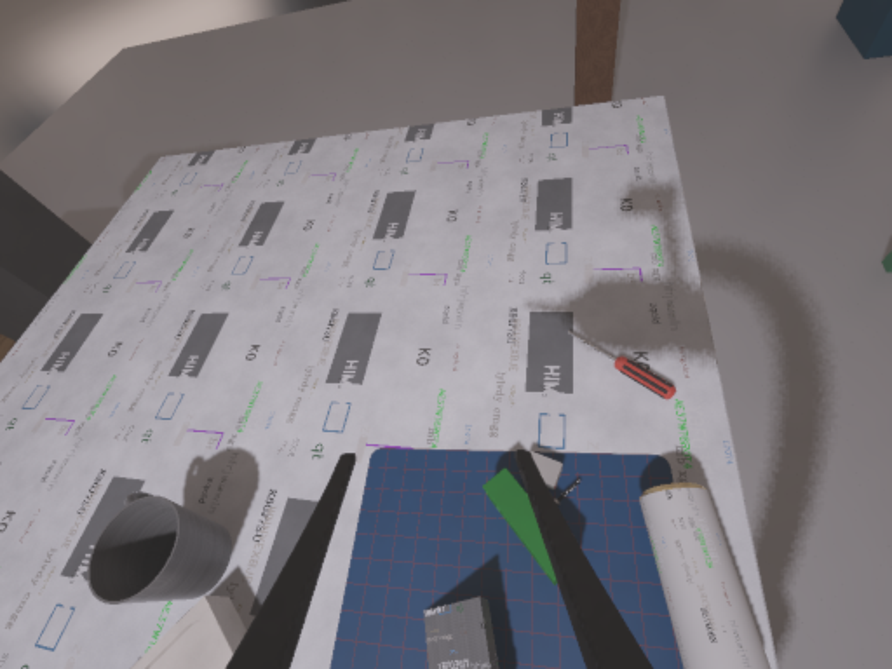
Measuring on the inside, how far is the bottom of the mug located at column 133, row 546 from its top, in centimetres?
~8.3 cm
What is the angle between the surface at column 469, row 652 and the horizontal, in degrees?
~38°
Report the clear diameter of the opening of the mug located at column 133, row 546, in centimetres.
~8.1 cm
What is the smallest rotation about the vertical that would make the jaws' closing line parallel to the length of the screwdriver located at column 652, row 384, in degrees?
~47°
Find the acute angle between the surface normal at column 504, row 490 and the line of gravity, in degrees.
~0°
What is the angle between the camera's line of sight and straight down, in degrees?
~36°
